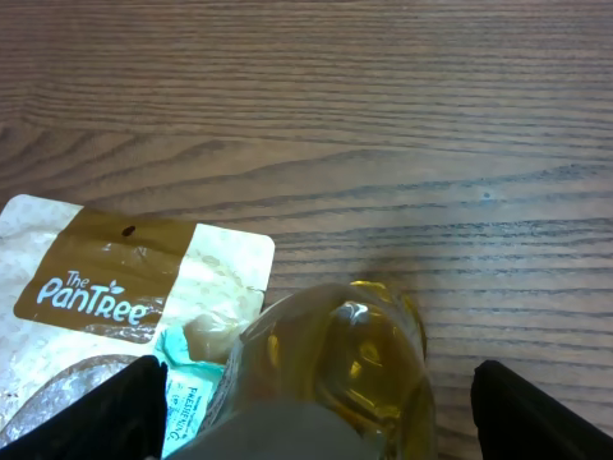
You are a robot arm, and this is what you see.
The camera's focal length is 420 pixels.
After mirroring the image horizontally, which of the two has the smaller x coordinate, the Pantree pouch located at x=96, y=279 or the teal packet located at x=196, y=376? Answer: the teal packet
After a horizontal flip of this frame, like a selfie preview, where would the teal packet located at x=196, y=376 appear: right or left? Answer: right
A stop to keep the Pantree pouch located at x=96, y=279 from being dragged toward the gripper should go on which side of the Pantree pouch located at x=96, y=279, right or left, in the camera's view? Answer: right
